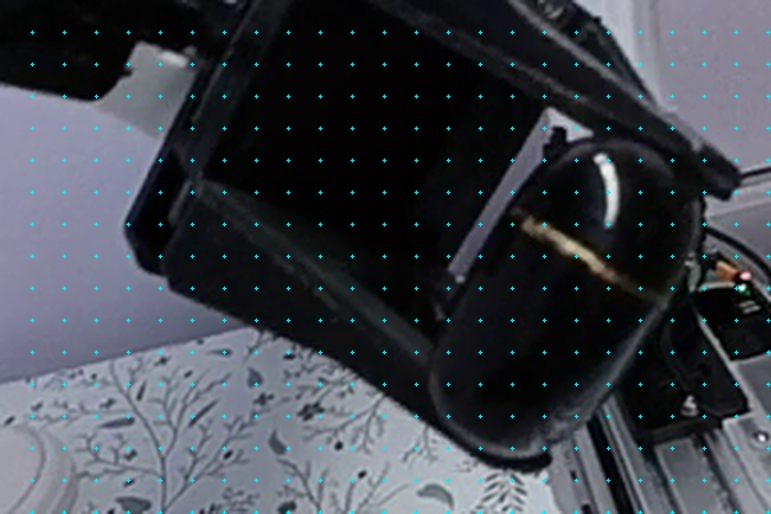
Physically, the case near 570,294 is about 0.043 metres in length.
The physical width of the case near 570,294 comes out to 0.022 metres.
